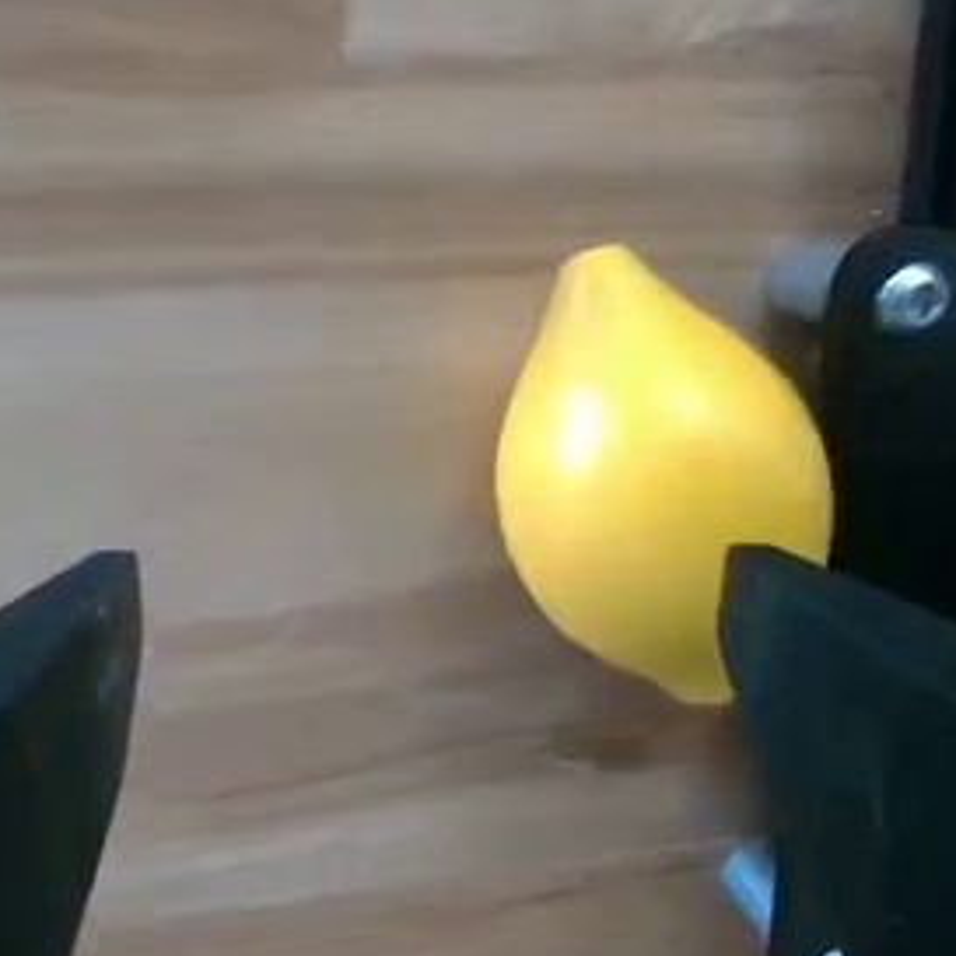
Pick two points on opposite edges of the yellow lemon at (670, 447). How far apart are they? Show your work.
True size ≈ 4.6 cm
Endpoints: (552, 620), (744, 340)
Size in pixels = √((744 − 552)² + (620 − 340)²) = 340 px
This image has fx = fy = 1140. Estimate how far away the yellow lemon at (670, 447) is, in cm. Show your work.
Distance = focal length × true size ÷ size in pixels = 1140 × 4.6 ÷ 340 = 15.4 cm
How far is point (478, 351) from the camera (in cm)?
17.2
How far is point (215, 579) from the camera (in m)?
0.172
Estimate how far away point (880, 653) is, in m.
0.081
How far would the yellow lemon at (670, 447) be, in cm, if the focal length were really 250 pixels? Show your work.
Distance = focal length × true size ÷ size in pixels = 250 × 4.6 ÷ 340 = 3.4 cm
